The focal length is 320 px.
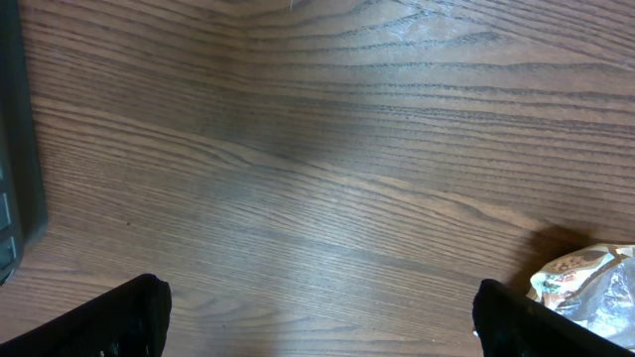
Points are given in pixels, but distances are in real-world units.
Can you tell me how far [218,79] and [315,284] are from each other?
0.651ft

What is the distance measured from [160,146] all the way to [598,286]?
365mm

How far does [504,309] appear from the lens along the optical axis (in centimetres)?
8.1

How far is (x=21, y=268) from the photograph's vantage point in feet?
1.006

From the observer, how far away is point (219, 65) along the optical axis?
228mm

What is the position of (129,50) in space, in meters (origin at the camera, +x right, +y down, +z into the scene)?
(-0.133, -0.091, 0.224)

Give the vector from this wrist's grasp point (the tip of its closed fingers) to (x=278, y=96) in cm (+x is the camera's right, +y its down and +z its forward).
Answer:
(-2.9, -9.4, 14.0)

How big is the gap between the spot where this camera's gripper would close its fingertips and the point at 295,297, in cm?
23.4

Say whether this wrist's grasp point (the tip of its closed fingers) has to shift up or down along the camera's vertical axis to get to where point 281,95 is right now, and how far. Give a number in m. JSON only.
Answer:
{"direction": "up", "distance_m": 0.095}

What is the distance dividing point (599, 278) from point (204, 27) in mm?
351

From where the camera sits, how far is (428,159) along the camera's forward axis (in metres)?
0.252

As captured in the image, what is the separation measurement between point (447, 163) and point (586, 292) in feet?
0.501

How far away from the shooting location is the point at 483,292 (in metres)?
0.092

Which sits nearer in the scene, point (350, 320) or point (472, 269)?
point (472, 269)

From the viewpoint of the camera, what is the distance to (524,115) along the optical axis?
0.237 m

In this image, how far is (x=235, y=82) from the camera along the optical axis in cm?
23.2

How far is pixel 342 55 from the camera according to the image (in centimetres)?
22.3

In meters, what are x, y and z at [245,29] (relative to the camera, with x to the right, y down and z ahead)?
(-0.050, -0.102, 0.218)

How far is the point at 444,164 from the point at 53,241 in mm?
351

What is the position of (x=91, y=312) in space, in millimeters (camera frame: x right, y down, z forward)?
(-49, 29, 69)

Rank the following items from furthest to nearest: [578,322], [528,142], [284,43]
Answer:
[578,322] > [528,142] > [284,43]

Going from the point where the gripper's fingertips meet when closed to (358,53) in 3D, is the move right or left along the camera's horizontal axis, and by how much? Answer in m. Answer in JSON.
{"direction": "right", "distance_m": 0.028}

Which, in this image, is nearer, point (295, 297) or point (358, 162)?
point (358, 162)

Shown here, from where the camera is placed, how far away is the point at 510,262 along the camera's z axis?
289 millimetres

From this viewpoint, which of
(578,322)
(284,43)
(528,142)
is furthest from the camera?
(578,322)

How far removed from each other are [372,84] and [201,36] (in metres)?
0.123

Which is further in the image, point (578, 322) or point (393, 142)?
point (578, 322)
